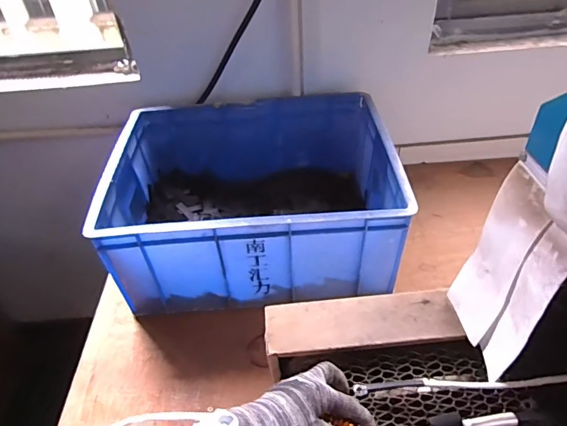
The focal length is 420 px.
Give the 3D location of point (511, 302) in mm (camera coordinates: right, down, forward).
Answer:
(229, 90, 423)

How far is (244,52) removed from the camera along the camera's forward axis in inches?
33.88

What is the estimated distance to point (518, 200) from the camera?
0.404 meters

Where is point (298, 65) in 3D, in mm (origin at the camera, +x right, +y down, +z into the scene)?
(32, -314, 899)

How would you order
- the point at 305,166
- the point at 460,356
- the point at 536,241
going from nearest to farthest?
the point at 536,241 < the point at 460,356 < the point at 305,166

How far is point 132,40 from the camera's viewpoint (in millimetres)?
904

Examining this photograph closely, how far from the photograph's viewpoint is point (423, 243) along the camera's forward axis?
2.984 feet

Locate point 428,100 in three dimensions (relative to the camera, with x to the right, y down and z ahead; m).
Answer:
(0.340, -0.264, 0.982)

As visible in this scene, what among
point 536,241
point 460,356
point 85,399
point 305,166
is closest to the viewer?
point 536,241

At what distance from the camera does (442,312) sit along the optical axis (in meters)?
0.523

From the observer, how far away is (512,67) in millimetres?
951

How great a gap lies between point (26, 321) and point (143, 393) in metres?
0.936

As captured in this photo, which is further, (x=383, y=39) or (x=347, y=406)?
(x=383, y=39)

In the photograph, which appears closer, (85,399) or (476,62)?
(85,399)

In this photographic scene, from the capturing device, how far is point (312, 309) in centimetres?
53.5

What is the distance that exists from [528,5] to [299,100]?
53.7 centimetres

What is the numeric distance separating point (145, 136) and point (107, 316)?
38.8 cm

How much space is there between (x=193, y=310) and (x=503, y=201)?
57.4cm

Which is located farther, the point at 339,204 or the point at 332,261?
the point at 339,204

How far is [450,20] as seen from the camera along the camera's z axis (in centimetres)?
93.4

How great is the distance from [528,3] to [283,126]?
0.596m

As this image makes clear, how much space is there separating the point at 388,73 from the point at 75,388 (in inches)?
33.99

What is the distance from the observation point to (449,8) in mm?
921
